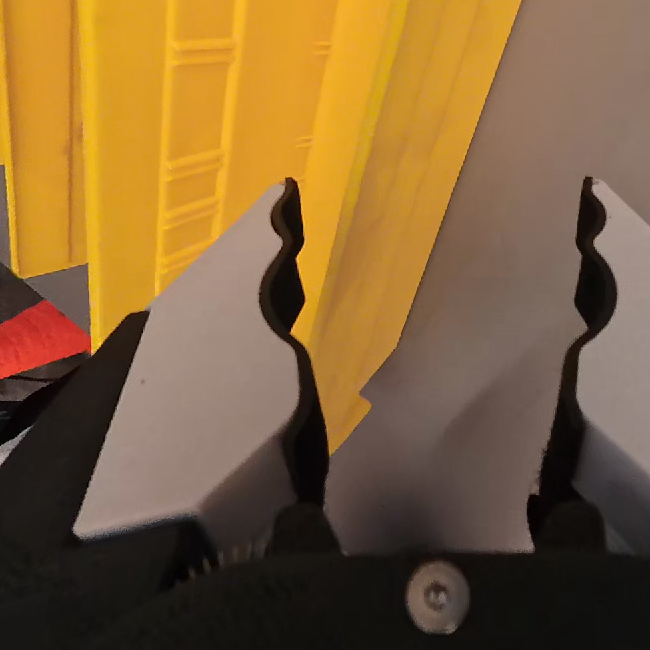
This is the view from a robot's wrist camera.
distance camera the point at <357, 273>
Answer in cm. 17 centimetres
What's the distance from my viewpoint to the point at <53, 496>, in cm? 8 centimetres
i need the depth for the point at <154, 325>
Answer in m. 0.10 metres
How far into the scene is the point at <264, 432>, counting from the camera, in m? 0.08 metres
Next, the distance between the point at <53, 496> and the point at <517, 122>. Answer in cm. 18 centimetres
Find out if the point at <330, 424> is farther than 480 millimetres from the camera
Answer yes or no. no
